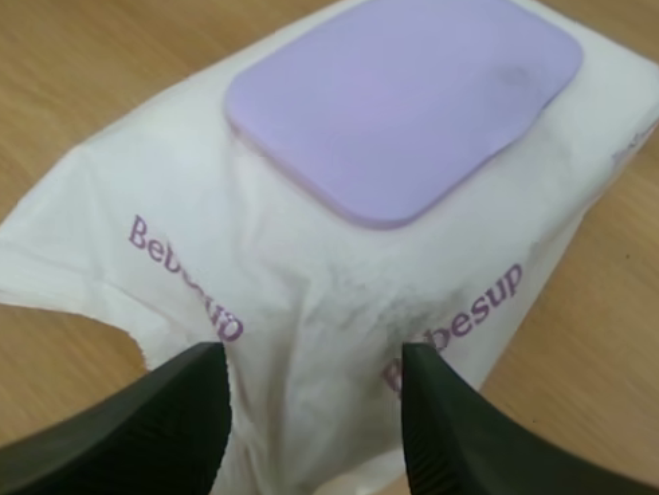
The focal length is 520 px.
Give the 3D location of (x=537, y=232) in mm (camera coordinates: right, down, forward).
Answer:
(57, -4, 140)

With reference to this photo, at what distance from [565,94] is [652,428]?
124 millimetres

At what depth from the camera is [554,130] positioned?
155mm

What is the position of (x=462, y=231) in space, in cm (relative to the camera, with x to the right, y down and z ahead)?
(3.4, -0.4, 13.1)

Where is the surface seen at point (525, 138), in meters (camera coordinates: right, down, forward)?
(0.058, -0.032, 0.149)

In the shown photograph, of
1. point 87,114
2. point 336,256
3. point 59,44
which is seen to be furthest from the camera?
point 59,44

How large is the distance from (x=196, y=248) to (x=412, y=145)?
6.0cm

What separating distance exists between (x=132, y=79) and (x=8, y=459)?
0.684 feet

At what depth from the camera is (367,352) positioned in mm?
120

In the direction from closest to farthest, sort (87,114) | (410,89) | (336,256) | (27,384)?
1. (336,256)
2. (410,89)
3. (27,384)
4. (87,114)

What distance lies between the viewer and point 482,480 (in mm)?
60

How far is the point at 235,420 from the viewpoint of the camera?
0.412 feet

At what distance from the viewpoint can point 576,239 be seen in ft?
0.723

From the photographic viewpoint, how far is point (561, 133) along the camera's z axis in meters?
0.155

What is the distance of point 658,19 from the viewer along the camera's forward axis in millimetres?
315

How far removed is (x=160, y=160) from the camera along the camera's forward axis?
0.140m

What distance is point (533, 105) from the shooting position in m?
0.150

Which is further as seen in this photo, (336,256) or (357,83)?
(357,83)

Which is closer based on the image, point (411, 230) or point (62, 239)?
point (411, 230)

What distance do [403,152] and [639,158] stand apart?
0.181m

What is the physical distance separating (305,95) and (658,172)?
19.9cm

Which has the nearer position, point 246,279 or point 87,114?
point 246,279

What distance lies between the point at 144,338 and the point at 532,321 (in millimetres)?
139
